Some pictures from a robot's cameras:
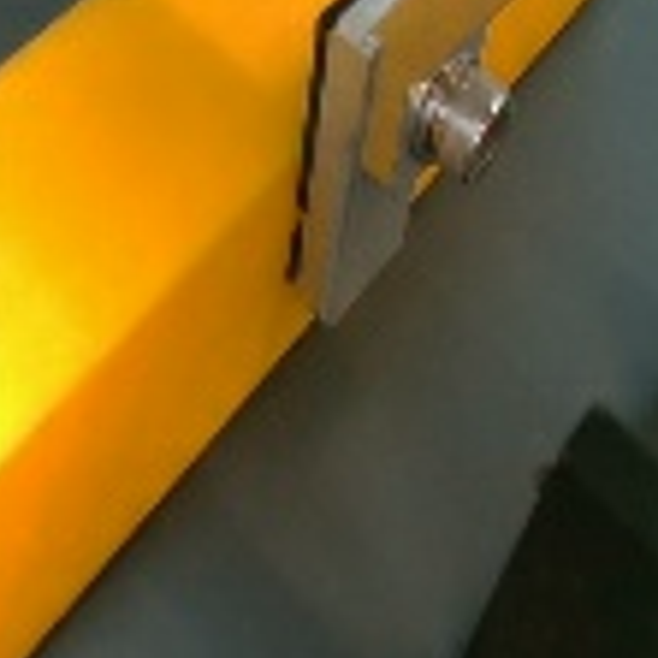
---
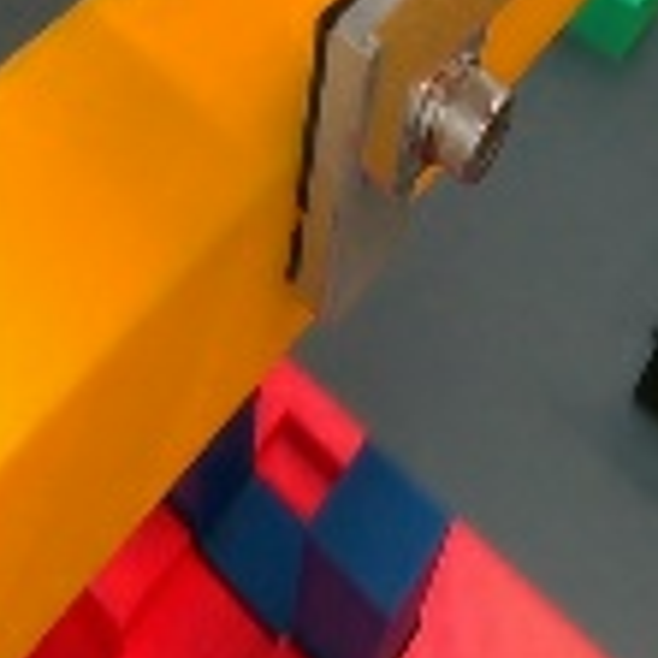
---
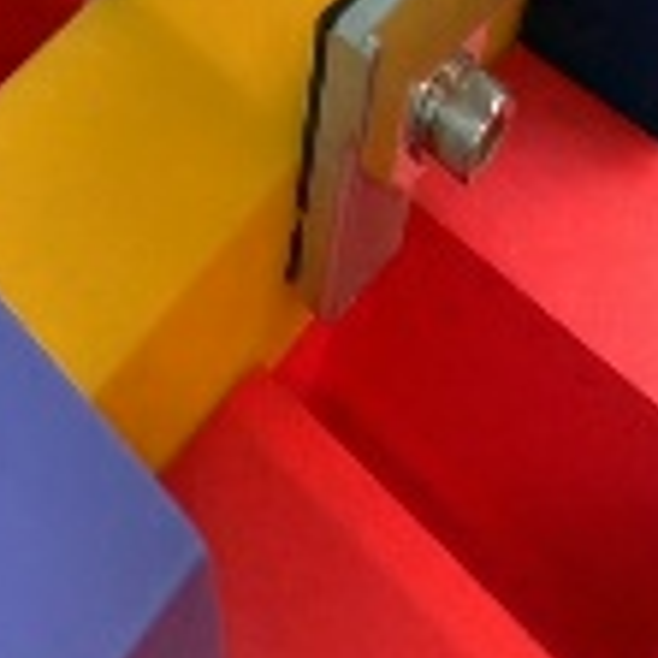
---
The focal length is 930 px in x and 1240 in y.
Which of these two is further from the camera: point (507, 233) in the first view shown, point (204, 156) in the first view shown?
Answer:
point (507, 233) in the first view shown
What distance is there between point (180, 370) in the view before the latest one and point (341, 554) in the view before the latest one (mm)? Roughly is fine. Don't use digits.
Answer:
one hundred twenty-nine millimetres
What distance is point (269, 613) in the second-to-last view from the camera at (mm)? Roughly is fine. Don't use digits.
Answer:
three hundred sixteen millimetres
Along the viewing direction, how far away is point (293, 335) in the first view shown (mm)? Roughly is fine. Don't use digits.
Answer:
one hundred fifty-one millimetres
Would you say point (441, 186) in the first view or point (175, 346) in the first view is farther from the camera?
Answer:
point (441, 186) in the first view
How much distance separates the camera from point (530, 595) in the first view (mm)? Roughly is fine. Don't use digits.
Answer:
one hundred ten millimetres
